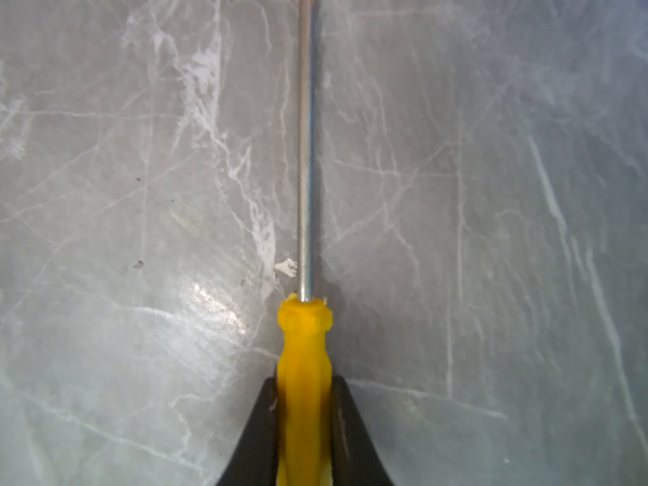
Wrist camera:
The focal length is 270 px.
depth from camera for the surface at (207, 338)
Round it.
10 centimetres from the camera.
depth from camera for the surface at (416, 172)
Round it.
10 centimetres from the camera.
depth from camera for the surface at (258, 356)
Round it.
10 centimetres from the camera.
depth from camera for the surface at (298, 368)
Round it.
9 centimetres from the camera.
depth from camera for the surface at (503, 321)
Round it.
10 centimetres from the camera.
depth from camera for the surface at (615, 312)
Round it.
10 centimetres from the camera.
